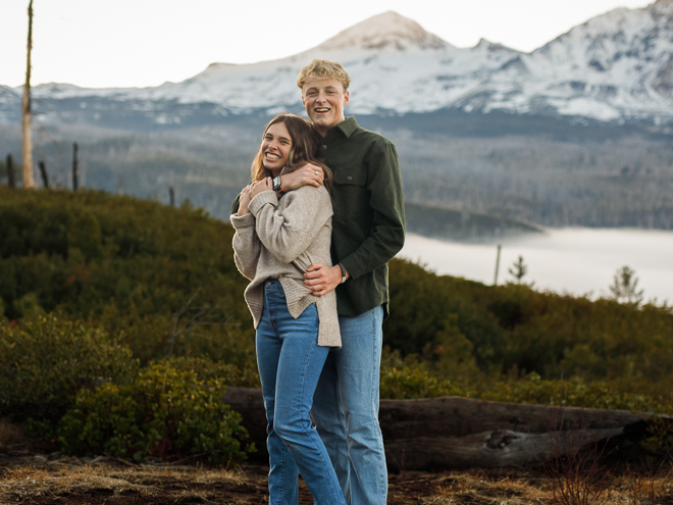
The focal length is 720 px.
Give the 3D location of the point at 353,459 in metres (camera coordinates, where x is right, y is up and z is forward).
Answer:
(0.09, -1.15, 3.98)

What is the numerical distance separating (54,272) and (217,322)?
4006 mm

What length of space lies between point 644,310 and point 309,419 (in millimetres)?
20795

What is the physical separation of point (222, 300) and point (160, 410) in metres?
7.13

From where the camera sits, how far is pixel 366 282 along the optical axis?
400cm

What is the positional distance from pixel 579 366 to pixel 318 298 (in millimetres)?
12448

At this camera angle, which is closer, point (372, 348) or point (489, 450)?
point (372, 348)

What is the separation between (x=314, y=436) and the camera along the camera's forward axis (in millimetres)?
3909

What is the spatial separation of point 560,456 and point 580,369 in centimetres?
849

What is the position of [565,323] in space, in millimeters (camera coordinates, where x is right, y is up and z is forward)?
(5660, -1766, 17678)

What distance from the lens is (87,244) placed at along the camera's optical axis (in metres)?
16.3

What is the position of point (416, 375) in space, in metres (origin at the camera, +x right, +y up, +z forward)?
(0.89, -1.37, 7.97)

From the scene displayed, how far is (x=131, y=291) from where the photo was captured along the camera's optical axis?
46.3 ft

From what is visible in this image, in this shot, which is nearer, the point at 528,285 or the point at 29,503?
the point at 29,503

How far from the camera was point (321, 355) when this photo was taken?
12.7ft

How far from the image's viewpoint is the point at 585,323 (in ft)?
61.0

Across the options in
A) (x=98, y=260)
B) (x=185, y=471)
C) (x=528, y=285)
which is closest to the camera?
(x=185, y=471)

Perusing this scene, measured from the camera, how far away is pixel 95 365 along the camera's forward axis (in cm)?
731

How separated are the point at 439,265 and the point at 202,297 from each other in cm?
1214

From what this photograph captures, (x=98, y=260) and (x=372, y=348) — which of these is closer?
(x=372, y=348)

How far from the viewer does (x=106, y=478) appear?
17.7ft

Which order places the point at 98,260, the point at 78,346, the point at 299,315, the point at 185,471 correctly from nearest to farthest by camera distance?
the point at 299,315 < the point at 185,471 < the point at 78,346 < the point at 98,260

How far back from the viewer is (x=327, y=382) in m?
4.19
